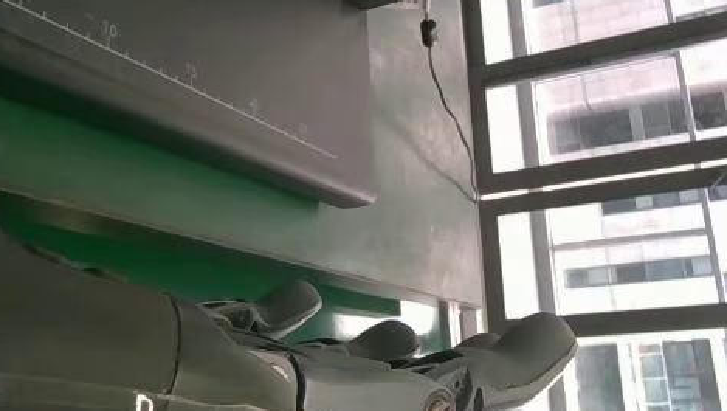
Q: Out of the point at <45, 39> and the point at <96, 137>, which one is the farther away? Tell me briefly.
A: The point at <96, 137> is the more distant one.
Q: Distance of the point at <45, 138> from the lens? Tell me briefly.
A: Roughly 0.298 m.
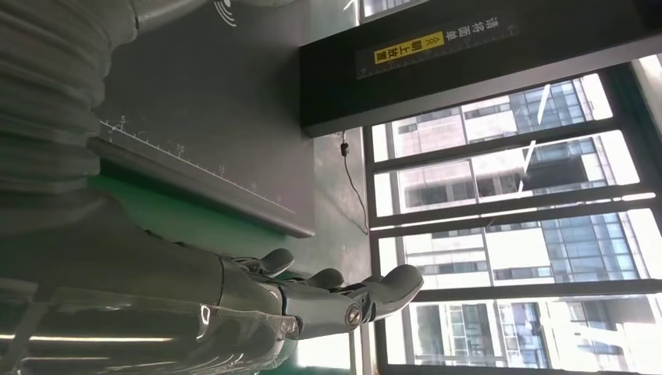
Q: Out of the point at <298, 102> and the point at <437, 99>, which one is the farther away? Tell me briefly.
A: The point at <298, 102> is the more distant one.
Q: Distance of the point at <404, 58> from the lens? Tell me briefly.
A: Roughly 0.464 m.
